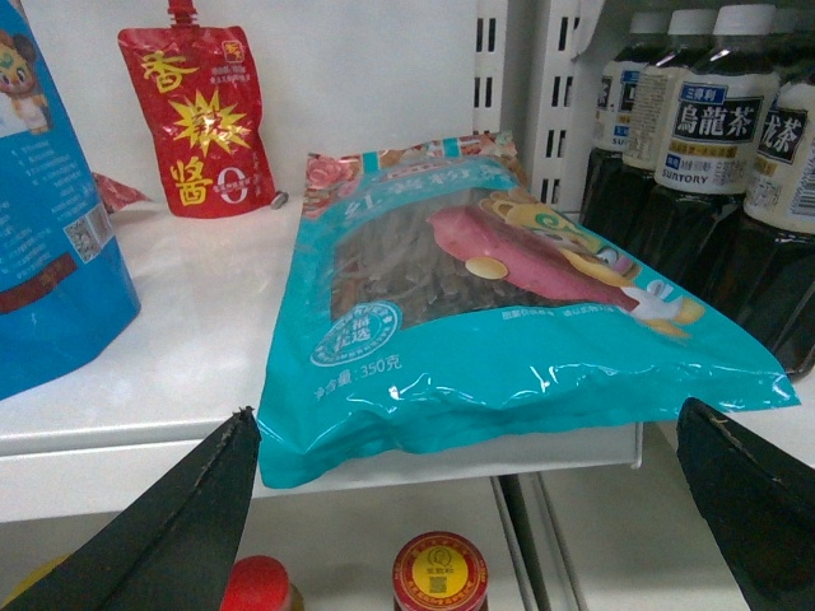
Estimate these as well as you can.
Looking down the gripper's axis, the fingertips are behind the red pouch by 0.381 m.
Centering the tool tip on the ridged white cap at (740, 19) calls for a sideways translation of 0.190 m to the right.
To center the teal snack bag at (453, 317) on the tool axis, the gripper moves 0.006 m to the right and 0.039 m down.
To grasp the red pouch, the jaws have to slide left.
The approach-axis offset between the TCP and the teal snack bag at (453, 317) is 0.113 m.
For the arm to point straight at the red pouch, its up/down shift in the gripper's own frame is 0.034 m up.
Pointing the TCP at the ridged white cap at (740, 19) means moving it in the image up.
